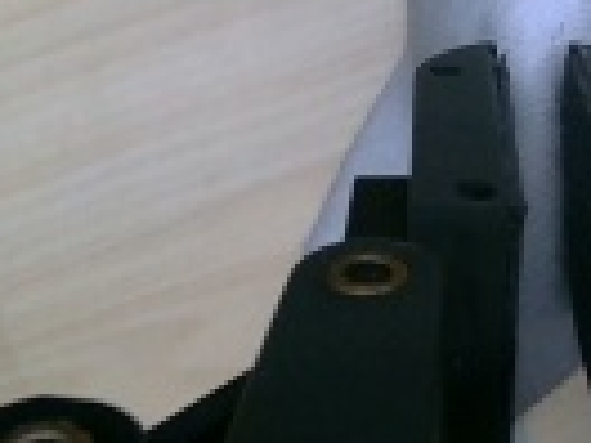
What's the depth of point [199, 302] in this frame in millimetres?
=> Around 302 millimetres.
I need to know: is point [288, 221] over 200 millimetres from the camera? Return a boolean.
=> true
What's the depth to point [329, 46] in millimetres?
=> 308 millimetres or so.
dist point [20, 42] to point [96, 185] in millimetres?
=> Close to 54 millimetres.
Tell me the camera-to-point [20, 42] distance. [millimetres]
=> Point [20, 42] sits about 324 millimetres away.
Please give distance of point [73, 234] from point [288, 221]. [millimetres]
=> Best guess: 65 millimetres.
